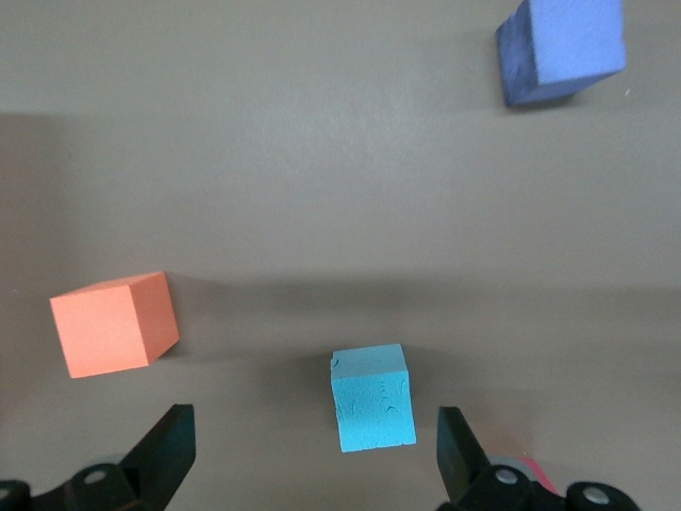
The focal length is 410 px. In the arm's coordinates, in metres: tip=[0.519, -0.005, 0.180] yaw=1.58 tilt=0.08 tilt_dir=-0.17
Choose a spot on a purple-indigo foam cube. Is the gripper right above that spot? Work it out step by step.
Purple-indigo foam cube: pixel (562, 48)
Spot straight below the gripper: (335, 295)
Error right in the picture: about 0.156 m
Error up in the picture: about 0.181 m
Picture right, in the arm's axes = (cos(yaw), sin(yaw)) = (cos(1.58), sin(1.58)) = (-0.009, 1.000)
Picture up, in the arm's axes = (-sin(yaw), cos(yaw)) = (-1.000, -0.009)
Move = error right * picture right + error up * picture up = 0.156 * (-0.009, 1.000) + 0.181 * (-1.000, -0.009) = (-0.182, 0.154) m
Target = tip + move = (0.519, -0.005) + (-0.182, 0.154) = (0.337, 0.149) m
Length of the move = sqrt((-0.182)^2 + 0.154^2) = 0.238 m
Lined up (within 0.02 m)? 0.238 >= 0.02, so no
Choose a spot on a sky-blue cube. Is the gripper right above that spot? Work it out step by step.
Sky-blue cube: pixel (370, 398)
Spot straight below the gripper: (335, 295)
Error right in the picture: about 0.027 m
Error up in the picture: about -0.062 m
Picture right, in the arm's axes = (cos(yaw), sin(yaw)) = (cos(1.58), sin(1.58)) = (-0.009, 1.000)
Picture up, in the arm's axes = (-sin(yaw), cos(yaw)) = (-1.000, -0.009)
Move = error right * picture right + error up * picture up = 0.027 * (-0.009, 1.000) + (-0.062) * (-1.000, -0.009) = (0.062, 0.028) m
Target = tip + move = (0.519, -0.005) + (0.062, 0.028) = (0.581, 0.023) m
Length of the move = sqrt(0.062^2 + 0.028^2) = 0.068 m
Lined up (within 0.02 m)? 0.068 >= 0.02, so no
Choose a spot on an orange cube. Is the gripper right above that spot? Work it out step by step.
Orange cube: pixel (114, 324)
Spot straight below the gripper: (335, 295)
Error right in the picture: about -0.159 m
Error up in the picture: about -0.004 m
Picture right, in the arm's axes = (cos(yaw), sin(yaw)) = (cos(1.58), sin(1.58)) = (-0.009, 1.000)
Picture up, in the arm's axes = (-sin(yaw), cos(yaw)) = (-1.000, -0.009)
Move = error right * picture right + error up * picture up = -0.159 * (-0.009, 1.000) + (-0.004) * (-1.000, -0.009) = (0.005, -0.159) m
Target = tip + move = (0.519, -0.005) + (0.005, -0.159) = (0.524, -0.164) m
Length of the move = sqrt(0.005^2 + (-0.159)^2) = 0.159 m
Lined up (within 0.02 m)? 0.159 >= 0.02, so no
